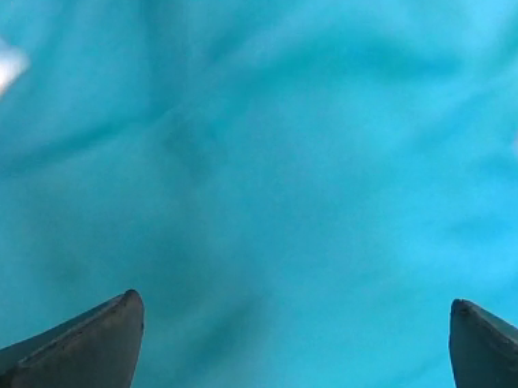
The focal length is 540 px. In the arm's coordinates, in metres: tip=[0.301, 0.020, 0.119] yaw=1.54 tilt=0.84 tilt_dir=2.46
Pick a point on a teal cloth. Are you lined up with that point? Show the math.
Teal cloth: pixel (264, 119)
Where the gripper would land if lowered vertically: (172, 237)
Gap right in the image ~ 0.044 m
Gap up in the image ~ 0.049 m
Image right, in the arm's axes = (cos(yaw), sin(yaw)) = (cos(1.54), sin(1.54)) = (0.031, 1.000)
Image up, in the arm's axes = (-sin(yaw), cos(yaw)) = (-1.000, 0.031)
Move = gap right * image right + gap up * image up = 0.044 * (0.031, 1.000) + 0.049 * (-1.000, 0.031) = (-0.048, 0.046) m
Goal = tip + move = (0.301, 0.020) + (-0.048, 0.046) = (0.253, 0.066) m
Distance to move = sqrt((-0.048)**2 + 0.046**2) = 0.066 m
Lined up (within 0.02 m)? 0.066 >= 0.02, so no
